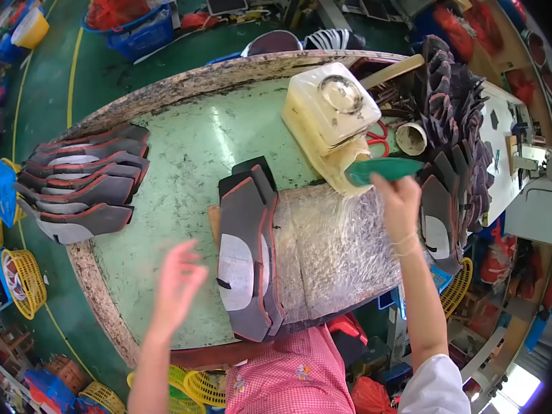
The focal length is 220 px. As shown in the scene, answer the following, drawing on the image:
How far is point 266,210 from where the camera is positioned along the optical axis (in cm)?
35.4

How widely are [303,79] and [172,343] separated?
1.935ft

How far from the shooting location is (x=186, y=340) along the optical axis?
1.289ft

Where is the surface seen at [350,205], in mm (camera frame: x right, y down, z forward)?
(141, -2, 387)

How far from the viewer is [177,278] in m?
0.266

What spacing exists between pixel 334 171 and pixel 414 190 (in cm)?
13.5

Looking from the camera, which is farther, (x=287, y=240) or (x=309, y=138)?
(x=287, y=240)

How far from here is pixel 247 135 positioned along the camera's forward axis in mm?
377

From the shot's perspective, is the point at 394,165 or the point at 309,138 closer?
the point at 394,165

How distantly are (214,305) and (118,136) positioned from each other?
391mm

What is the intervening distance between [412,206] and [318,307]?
0.264 metres

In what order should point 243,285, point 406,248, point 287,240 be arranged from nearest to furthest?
point 406,248, point 243,285, point 287,240

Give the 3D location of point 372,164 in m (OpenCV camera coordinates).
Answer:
(0.150, -0.065, 0.304)

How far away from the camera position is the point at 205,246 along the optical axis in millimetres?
382

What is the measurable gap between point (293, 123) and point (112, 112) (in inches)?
12.86

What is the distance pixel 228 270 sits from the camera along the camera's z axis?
0.328 meters

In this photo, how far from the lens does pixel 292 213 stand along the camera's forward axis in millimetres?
370

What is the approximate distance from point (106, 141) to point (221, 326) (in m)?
0.455

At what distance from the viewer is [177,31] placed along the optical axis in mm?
865

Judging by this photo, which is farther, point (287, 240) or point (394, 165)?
point (287, 240)

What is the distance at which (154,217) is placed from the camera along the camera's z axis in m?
0.360

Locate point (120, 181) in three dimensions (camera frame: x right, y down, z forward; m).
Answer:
(-0.271, -0.045, 0.300)

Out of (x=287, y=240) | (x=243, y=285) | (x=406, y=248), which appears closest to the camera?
(x=406, y=248)
